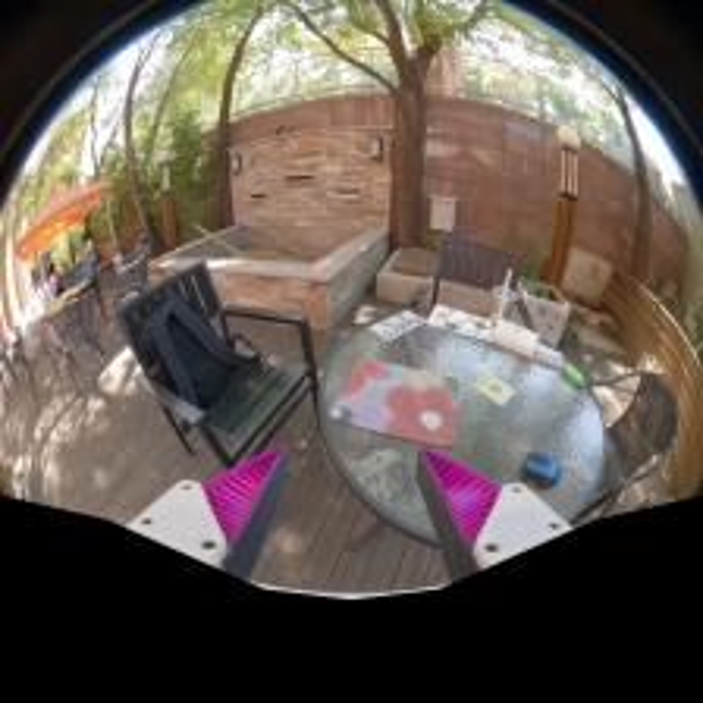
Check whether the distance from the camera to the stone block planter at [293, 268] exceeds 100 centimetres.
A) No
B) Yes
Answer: B
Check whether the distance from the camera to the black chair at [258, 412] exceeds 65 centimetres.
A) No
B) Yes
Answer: B
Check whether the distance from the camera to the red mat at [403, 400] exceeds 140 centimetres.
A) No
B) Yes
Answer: A
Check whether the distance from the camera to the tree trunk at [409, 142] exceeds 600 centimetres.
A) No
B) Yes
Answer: A
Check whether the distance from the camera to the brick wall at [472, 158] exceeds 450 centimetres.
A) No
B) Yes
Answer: A
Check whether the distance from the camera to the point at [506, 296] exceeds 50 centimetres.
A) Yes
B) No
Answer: A
